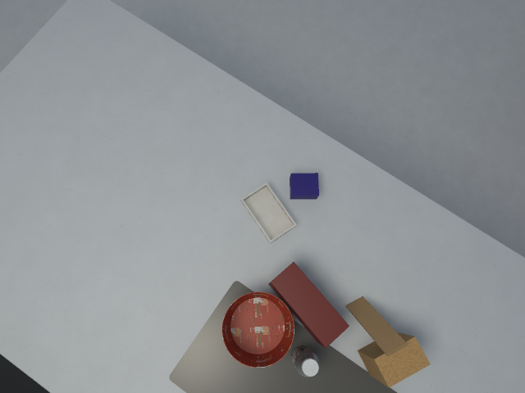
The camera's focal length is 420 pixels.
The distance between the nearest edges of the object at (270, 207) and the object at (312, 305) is 0.07 metres.
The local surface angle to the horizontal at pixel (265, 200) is 0°.
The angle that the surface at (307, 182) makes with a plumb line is 90°.
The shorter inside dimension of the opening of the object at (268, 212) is 0.06 metres.
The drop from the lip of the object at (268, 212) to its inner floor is 0.02 metres.
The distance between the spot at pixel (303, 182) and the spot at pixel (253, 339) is 0.37 metres.
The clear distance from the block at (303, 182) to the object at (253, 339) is 0.23 metres.
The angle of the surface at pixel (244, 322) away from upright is 90°.
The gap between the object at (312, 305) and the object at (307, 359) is 0.02 metres.
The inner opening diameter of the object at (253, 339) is 0.14 metres.
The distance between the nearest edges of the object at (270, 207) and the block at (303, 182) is 0.03 metres.
